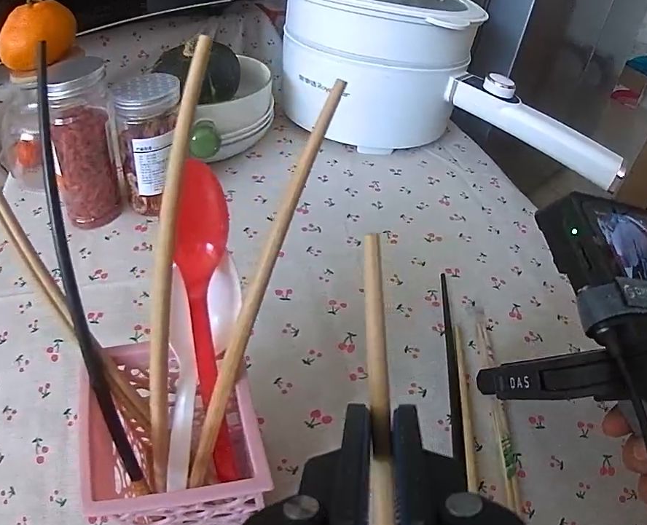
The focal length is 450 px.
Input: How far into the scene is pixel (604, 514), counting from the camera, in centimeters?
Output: About 22.3 centimeters from the camera.
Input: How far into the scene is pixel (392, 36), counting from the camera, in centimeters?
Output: About 39.5 centimeters from the camera.
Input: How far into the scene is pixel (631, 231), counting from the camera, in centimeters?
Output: About 19.3 centimeters from the camera.
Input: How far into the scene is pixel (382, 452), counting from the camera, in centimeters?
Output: About 11.9 centimeters from the camera.
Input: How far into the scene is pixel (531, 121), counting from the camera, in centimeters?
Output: About 41.5 centimeters from the camera.
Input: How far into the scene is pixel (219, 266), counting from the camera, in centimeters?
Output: About 17.1 centimeters from the camera.
